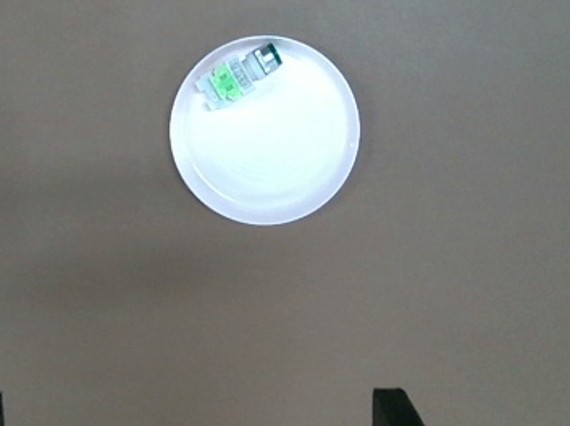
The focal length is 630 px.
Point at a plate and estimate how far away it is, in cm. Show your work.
Pixel: (267, 157)
Opposite edges: (170, 130), (359, 130)
Size in the image = 359 - 170 = 189 px
Actual size ≈ 18.5 cm
Depth = focal length × actual size / size in the image = 630 × 18.5 / 189 = 61.7 cm
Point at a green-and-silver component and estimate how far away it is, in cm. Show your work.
Pixel: (231, 79)
Opposite edges: (204, 93), (280, 55)
Size in the image = √((280 - 204)² + (93 - 55)²) = 85 px
Actual size ≈ 8.1 cm
Depth = focal length × actual size / size in the image = 630 × 8.1 / 85 = 60.0 cm
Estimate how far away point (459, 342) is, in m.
0.65
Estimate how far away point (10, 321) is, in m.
0.67
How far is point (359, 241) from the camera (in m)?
0.64
